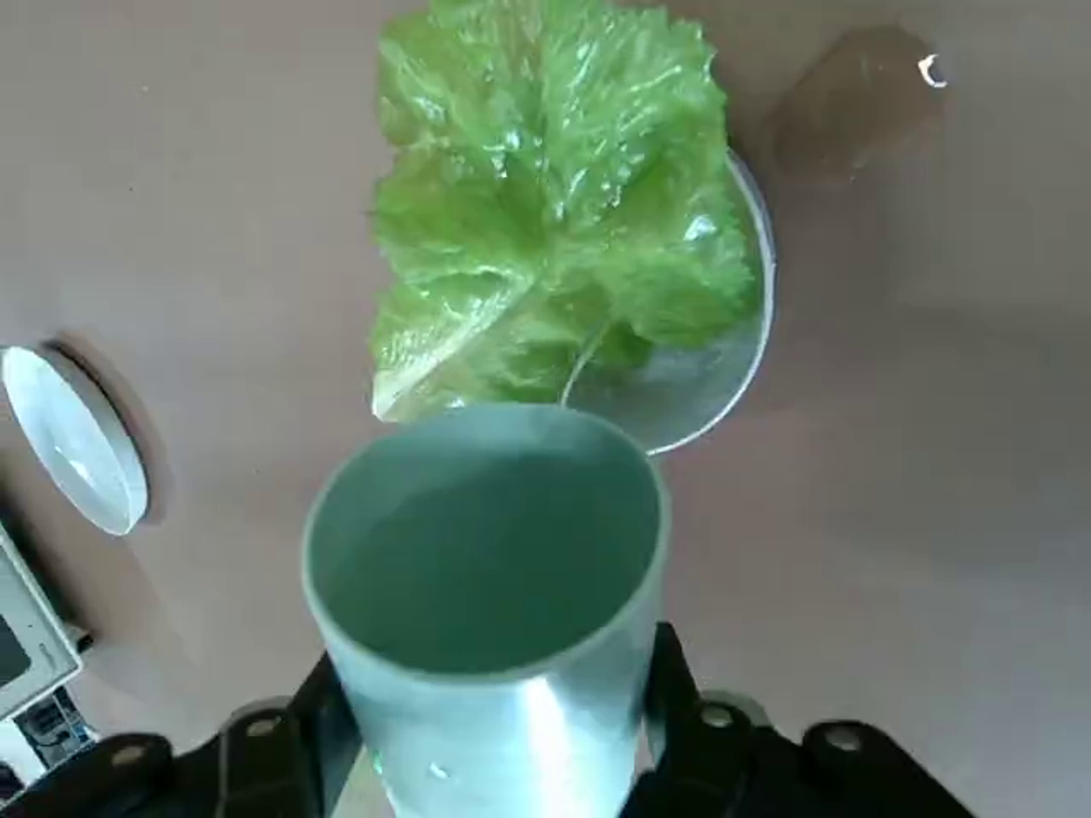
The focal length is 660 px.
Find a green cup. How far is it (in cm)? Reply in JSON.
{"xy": [484, 599], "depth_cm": 16.2}
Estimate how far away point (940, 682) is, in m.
0.25
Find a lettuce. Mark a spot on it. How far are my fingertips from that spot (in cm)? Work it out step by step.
Where the fingertips would meet: at (511, 642), depth ≈ 15.6 cm
Lettuce: at (546, 205), depth ≈ 19.6 cm
Forward = object depth - fingertip depth = 19.6 - 15.6 = 4.0 cm
Right of the fingertips ≈ 0.8 cm
Down from the fingertips ≈ -11.6 cm
Straight-line distance = sqrt(forward^2 + right^2 + down^2) = sqrt(4.0^2 + 0.8^2 + (-11.6)^2) = 12.3 cm
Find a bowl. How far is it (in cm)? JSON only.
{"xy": [699, 377], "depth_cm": 20.3}
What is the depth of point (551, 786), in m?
0.11
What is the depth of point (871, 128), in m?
0.19
